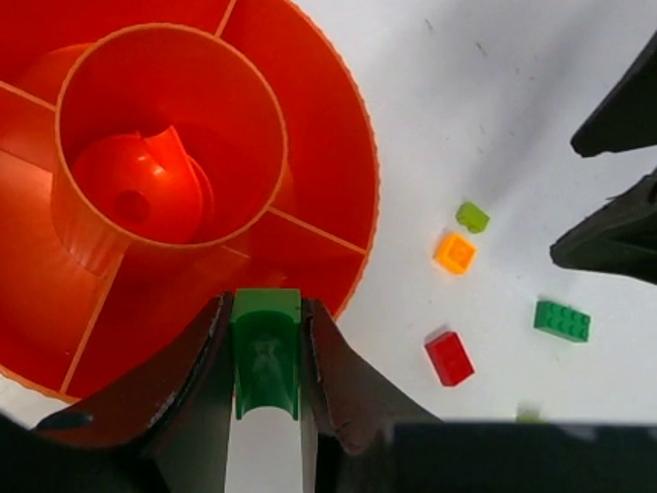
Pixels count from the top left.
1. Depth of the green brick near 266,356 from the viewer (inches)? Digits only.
5.2
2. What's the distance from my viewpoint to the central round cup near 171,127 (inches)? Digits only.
8.6
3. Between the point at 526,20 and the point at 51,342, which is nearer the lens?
point at 51,342
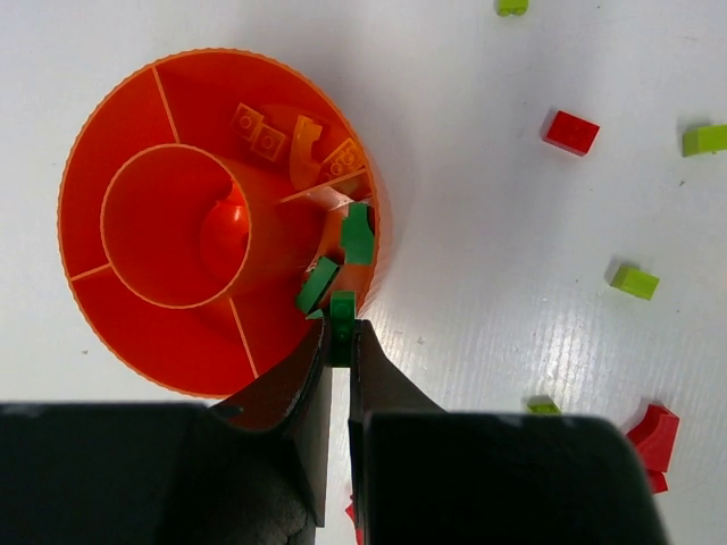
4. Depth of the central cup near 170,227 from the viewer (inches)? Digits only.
8.2
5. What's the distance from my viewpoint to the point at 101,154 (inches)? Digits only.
8.2
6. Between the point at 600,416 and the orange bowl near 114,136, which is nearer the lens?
orange bowl near 114,136
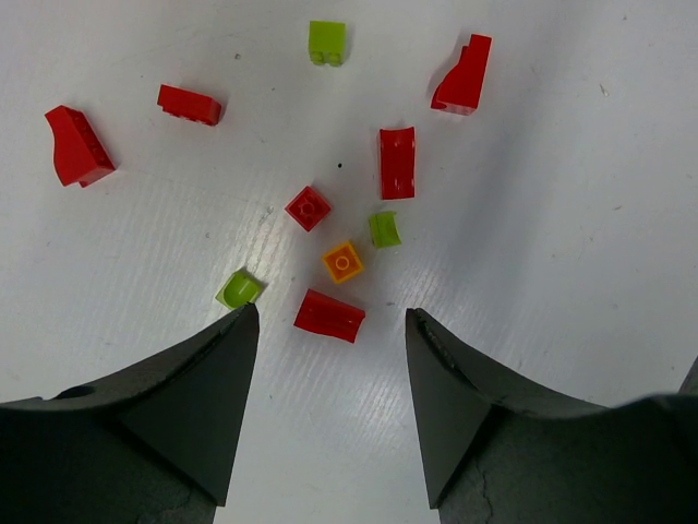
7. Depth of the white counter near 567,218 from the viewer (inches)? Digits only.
8.5
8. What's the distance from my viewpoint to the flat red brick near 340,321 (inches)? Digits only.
8.4
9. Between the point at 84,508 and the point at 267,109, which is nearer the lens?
point at 84,508
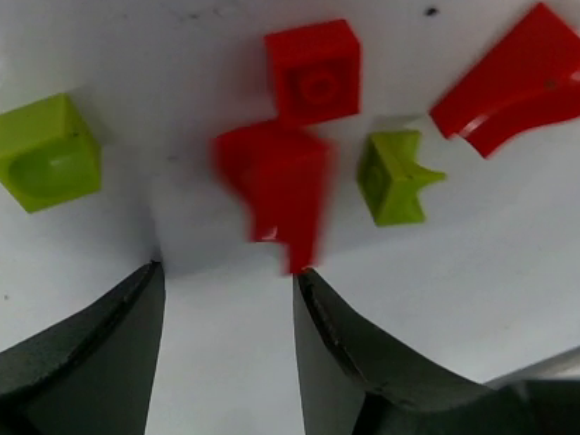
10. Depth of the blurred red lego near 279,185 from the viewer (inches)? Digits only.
4.4
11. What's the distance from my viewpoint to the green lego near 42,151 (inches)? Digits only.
4.0
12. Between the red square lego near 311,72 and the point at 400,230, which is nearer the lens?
red square lego near 311,72
